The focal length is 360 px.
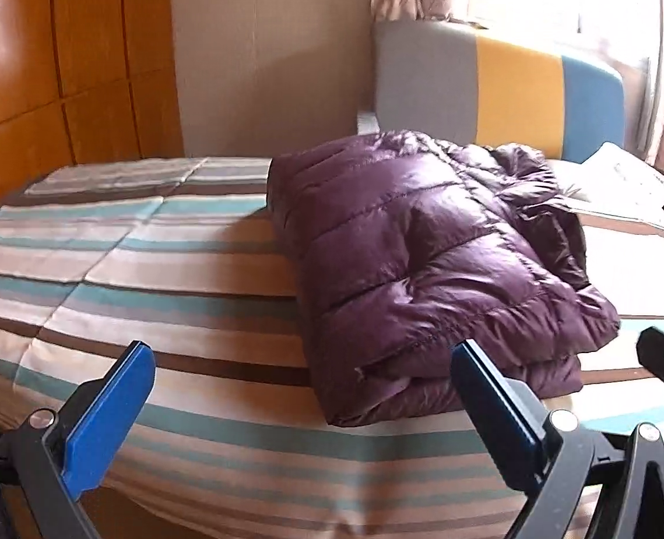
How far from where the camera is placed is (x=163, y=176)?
59.9 cm

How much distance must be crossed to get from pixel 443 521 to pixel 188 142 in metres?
1.933

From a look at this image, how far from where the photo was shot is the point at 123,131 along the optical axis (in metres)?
1.195

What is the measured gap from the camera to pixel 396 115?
45.54 inches

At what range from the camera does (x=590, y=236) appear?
0.436 metres

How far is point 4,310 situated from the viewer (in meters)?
0.287

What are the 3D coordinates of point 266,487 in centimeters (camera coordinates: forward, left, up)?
(19.0, 3.8, -13.8)

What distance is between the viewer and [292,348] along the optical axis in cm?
29.0

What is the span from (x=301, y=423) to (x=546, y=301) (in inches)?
7.12

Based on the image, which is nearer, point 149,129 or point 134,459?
point 134,459

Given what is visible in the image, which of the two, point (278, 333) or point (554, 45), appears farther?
point (554, 45)

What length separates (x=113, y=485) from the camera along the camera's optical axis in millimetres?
175

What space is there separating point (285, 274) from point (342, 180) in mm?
124

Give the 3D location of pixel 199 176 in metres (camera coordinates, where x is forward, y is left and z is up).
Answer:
(0.595, 0.240, 0.167)

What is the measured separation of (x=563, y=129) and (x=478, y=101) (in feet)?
1.281

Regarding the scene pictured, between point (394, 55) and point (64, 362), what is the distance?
1.273 m

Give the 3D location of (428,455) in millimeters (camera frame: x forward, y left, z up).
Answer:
(205, -65, -123)

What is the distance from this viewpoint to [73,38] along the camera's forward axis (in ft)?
2.490

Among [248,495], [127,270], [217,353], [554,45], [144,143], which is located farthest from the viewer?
[144,143]

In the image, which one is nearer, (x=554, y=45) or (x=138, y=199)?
(x=138, y=199)

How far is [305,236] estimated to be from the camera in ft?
0.910

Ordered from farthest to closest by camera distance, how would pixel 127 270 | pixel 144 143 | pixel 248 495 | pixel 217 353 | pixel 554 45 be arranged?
pixel 144 143 > pixel 554 45 > pixel 127 270 > pixel 217 353 > pixel 248 495

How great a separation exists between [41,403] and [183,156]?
1.782 metres
